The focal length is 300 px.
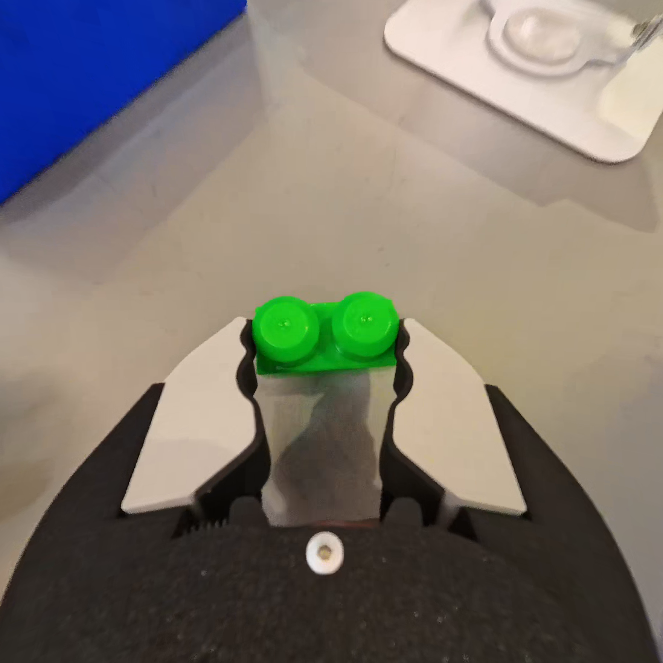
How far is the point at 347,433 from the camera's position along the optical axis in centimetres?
16.2

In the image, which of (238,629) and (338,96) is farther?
(338,96)

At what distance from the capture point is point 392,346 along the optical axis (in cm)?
13.0

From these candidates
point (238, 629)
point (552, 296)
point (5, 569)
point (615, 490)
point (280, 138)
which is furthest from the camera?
point (280, 138)

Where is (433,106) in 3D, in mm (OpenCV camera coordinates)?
(80, -175, 246)

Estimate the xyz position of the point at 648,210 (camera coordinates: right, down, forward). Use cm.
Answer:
(22.7, -8.6, 22.3)

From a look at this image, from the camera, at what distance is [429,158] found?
22.9 centimetres

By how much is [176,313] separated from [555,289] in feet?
0.782

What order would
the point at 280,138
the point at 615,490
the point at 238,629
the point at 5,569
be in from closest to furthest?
the point at 238,629
the point at 5,569
the point at 615,490
the point at 280,138

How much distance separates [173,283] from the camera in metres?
0.185

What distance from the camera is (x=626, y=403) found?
17.6 cm

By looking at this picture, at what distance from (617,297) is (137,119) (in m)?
0.352

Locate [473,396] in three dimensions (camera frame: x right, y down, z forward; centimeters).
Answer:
(4.0, 1.9, 8.5)

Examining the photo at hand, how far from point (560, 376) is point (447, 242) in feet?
0.350

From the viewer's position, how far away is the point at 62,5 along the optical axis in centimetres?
16.9

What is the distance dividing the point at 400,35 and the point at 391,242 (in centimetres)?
19.8

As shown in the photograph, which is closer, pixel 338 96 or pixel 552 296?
pixel 552 296

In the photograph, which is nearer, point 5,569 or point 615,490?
point 5,569

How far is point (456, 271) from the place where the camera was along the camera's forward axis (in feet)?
0.654

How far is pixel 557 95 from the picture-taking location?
9.89 inches

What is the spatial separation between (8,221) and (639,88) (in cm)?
47.7

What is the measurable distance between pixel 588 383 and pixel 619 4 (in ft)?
1.232

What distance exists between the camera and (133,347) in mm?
171
